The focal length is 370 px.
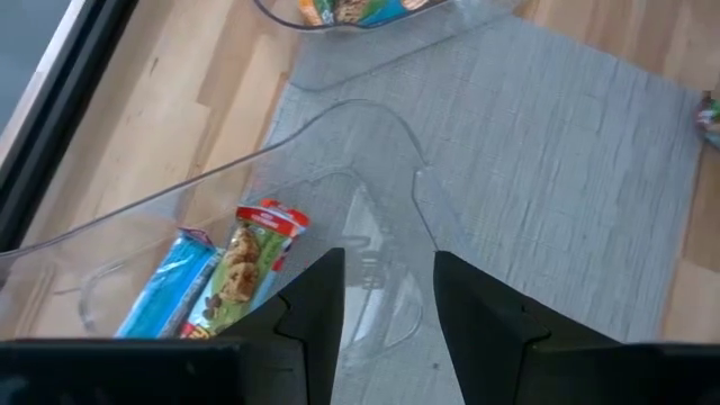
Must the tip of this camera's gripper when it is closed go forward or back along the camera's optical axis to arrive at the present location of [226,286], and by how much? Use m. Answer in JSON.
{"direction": "forward", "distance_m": 0.123}

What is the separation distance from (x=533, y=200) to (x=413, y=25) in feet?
0.593

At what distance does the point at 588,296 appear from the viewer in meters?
0.304

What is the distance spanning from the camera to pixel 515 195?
0.305 m

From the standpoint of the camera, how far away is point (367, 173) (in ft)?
0.955

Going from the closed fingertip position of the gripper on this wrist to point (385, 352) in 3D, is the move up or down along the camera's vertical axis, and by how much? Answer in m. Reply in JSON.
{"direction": "down", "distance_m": 0.094}

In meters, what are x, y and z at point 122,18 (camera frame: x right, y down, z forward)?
(-0.185, -0.144, 0.276)

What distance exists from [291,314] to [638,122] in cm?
38.4

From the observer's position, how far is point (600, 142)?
32.1 centimetres

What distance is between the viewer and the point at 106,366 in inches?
1.35

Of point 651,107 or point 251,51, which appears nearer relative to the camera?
point 251,51

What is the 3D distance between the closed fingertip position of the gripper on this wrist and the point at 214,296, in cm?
16.5

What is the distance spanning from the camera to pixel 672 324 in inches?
12.24

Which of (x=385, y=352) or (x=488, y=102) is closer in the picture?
(x=385, y=352)

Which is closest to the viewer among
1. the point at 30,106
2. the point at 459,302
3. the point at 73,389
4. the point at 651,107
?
the point at 73,389

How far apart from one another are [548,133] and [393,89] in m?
0.141

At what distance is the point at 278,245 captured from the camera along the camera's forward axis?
0.245 m

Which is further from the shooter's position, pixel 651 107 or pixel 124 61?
pixel 651 107

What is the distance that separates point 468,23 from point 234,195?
0.246 meters

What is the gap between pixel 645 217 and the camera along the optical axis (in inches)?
12.54

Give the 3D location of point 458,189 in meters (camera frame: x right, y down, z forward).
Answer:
(0.079, -0.013, 0.299)

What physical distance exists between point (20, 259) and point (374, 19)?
314 mm

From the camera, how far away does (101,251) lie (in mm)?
260

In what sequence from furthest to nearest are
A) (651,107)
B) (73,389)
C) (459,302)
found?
(651,107) > (459,302) > (73,389)

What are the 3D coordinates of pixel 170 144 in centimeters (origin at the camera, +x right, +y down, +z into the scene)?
(-14.6, -4.6, 27.4)

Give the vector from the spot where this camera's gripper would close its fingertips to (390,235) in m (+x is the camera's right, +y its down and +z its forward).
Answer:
(0.012, 0.005, 0.179)

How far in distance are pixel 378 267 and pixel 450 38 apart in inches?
8.03
